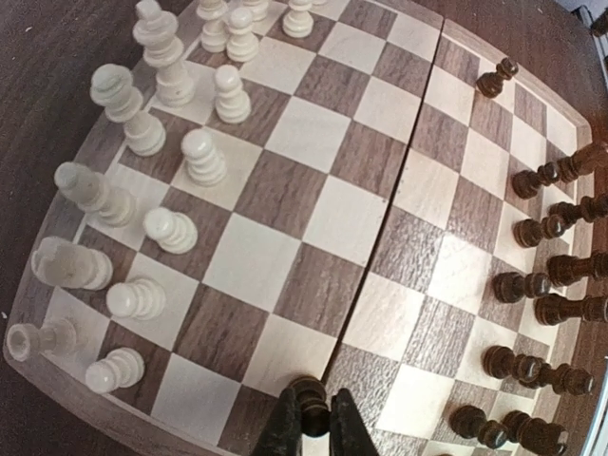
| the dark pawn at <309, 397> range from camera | 0.094 m |
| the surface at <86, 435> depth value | 0.118 m |
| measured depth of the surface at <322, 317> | 0.122 m |
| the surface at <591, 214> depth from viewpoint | 0.121 m |
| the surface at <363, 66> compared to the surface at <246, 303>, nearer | The surface at <246, 303> |
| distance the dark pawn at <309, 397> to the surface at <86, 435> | 0.132 m |
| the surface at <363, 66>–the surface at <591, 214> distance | 0.142 m |
